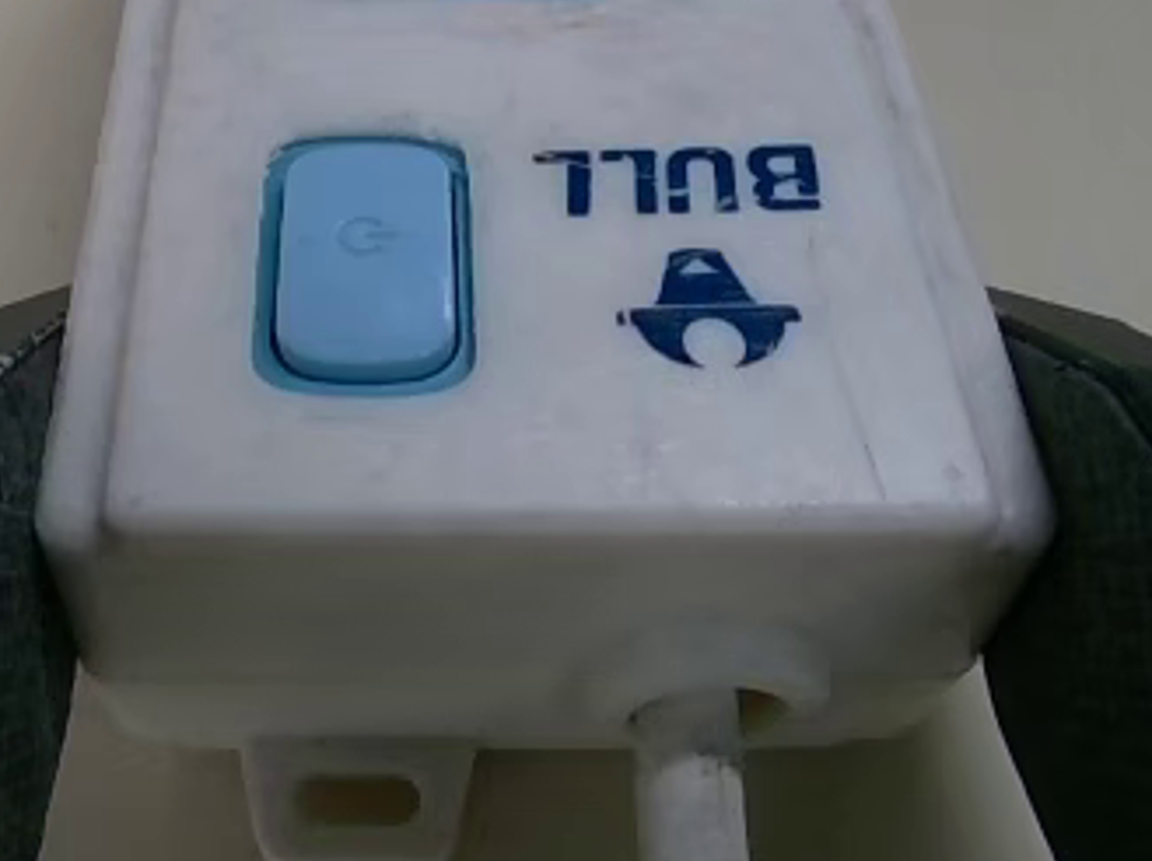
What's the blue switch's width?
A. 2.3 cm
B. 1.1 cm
B

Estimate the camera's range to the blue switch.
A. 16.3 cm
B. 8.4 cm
B

